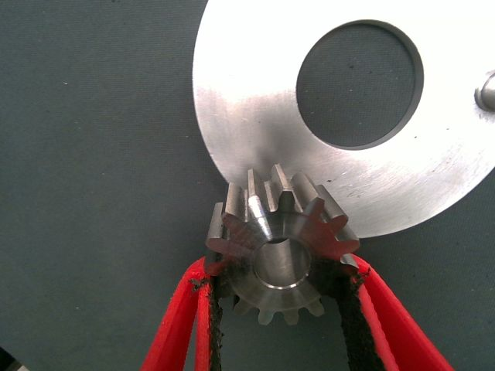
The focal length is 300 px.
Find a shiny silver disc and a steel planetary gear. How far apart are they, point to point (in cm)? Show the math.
Shiny silver disc: at (390, 183), depth ≈ 13.2 cm
Steel planetary gear: at (279, 227), depth ≈ 7.6 cm
Offset across the image ≈ 5.7 cm
Depth offset = 13.2 − 7.6 = 5.6 cm
Total distance = √(offset across the image² + depth offset²) = √(5.7² + 5.6²) = 8.0 cm
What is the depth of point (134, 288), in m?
0.172
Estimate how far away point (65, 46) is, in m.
0.131
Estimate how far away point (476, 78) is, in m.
0.115
